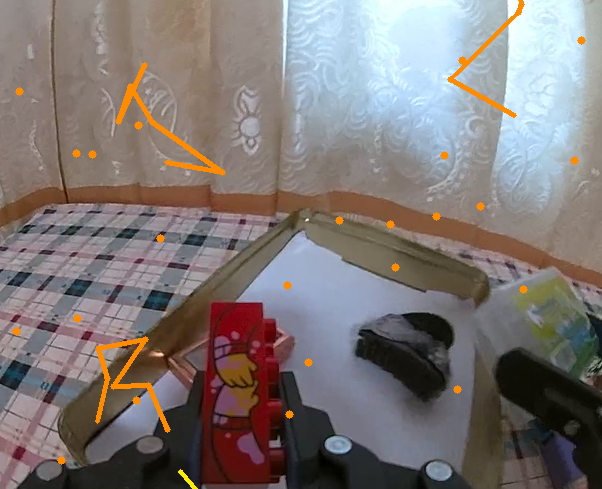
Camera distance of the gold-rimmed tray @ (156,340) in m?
0.163
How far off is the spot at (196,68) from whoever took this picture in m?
0.333
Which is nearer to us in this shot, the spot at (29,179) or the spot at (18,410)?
spot at (18,410)
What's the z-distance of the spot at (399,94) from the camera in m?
0.369
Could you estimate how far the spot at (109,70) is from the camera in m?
0.319
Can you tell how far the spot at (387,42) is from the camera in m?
0.343
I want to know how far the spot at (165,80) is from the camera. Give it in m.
0.337
